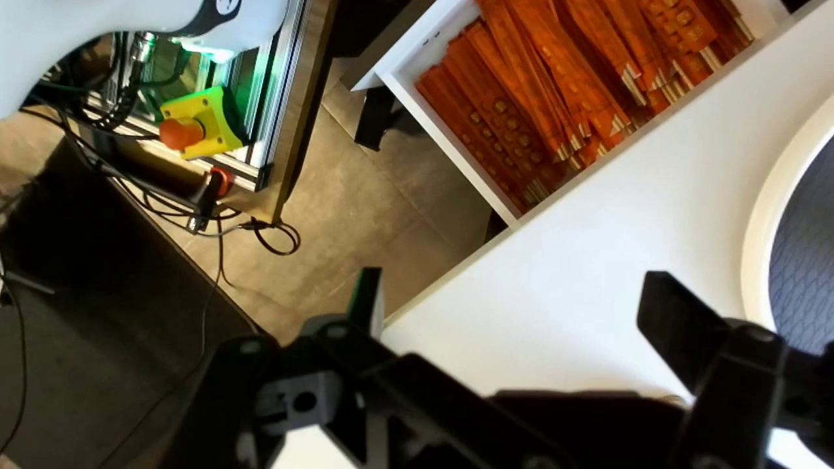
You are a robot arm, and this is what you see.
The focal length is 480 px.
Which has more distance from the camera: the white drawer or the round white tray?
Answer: white drawer
